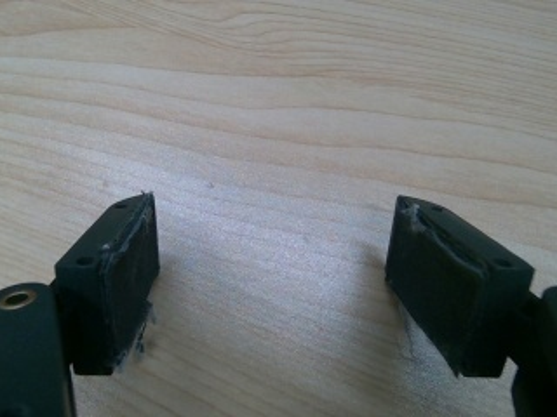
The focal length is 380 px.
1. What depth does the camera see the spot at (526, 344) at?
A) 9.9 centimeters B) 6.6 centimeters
B)
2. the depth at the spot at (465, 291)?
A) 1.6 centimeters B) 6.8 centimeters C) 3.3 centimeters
B)
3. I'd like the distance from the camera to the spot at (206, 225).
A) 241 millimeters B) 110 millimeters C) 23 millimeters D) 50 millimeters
B)
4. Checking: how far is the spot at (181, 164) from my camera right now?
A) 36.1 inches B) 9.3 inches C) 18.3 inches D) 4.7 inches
D)
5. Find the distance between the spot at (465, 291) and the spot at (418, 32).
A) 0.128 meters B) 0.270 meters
A)
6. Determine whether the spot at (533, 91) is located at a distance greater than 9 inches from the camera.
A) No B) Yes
A)
